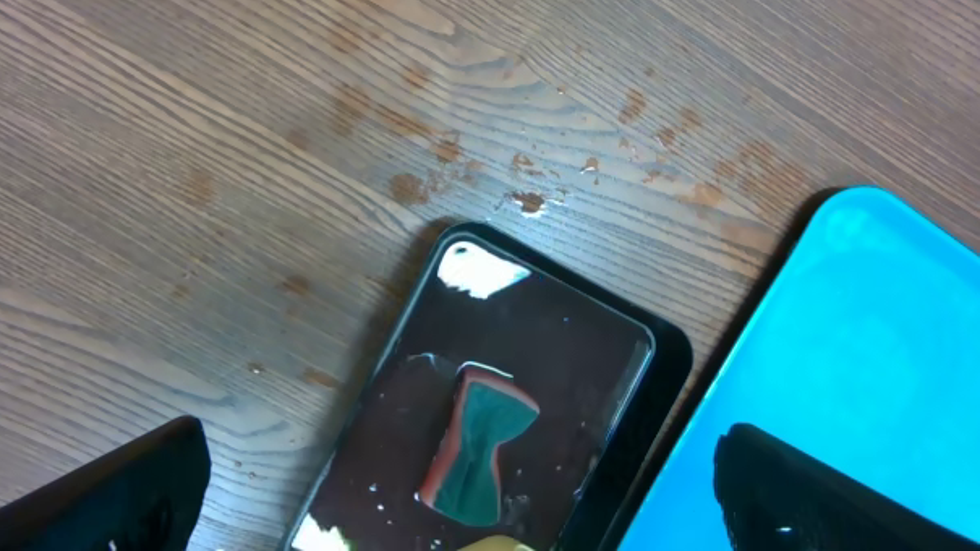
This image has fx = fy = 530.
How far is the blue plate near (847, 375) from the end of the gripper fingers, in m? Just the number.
0.426
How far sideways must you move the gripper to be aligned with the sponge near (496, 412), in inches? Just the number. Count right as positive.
0.9
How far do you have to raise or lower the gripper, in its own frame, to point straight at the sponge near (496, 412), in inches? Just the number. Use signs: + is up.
-6.8
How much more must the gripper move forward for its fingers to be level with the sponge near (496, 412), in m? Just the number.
0.199
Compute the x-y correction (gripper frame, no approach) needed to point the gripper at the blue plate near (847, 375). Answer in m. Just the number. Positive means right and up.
(0.294, -0.181)
